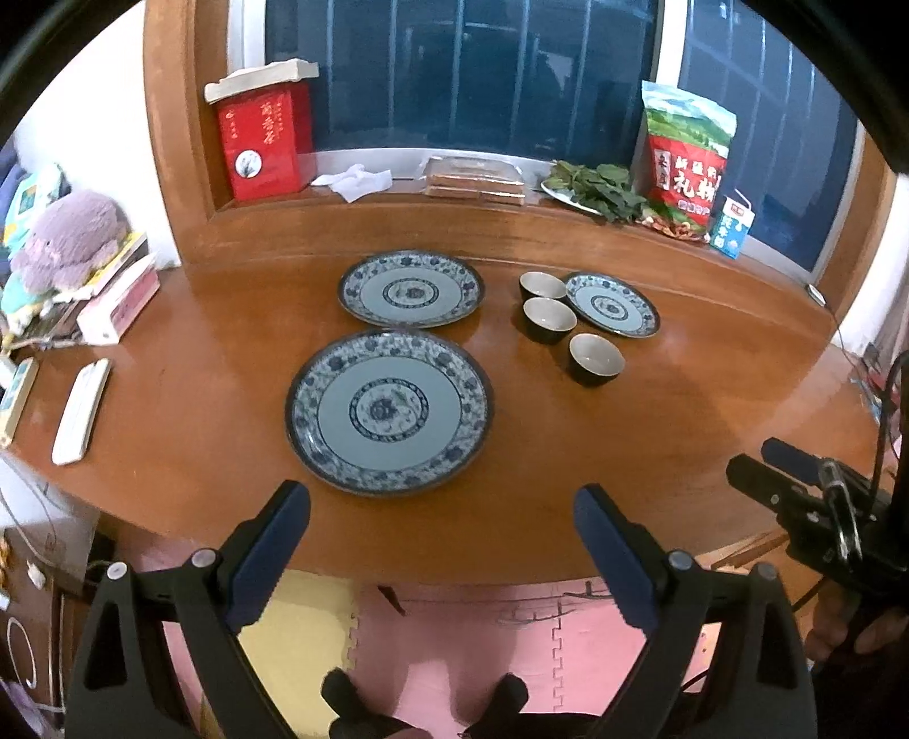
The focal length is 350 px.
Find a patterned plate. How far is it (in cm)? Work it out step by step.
Location: (390, 411)
Endpoints: (286, 412), (492, 412)
Apparent size = 492 - 286 = 206 px
Actual size: about 17.3 cm
Distance = focal length * actual size / apparent size = 350 * 17.3 / 206 = 29.4 cm
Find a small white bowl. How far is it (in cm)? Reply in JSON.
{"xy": [597, 360], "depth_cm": 33.7}
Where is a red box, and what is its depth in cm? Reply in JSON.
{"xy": [266, 127], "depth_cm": 35.1}
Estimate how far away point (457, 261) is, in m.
0.445
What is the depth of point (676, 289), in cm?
49.2
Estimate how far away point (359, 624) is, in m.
0.797
